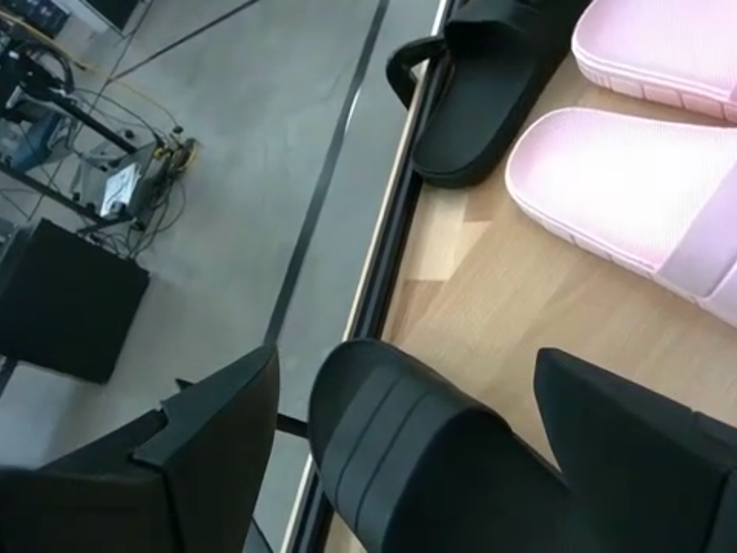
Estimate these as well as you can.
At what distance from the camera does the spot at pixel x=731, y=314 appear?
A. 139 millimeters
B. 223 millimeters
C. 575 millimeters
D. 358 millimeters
B
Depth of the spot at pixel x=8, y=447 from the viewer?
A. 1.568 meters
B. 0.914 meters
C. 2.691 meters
C
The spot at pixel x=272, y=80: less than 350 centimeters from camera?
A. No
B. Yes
B
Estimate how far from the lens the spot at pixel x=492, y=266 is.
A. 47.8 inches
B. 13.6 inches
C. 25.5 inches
B
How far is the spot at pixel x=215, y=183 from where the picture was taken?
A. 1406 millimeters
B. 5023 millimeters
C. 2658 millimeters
C
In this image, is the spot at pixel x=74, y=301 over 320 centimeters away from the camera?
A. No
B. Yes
A
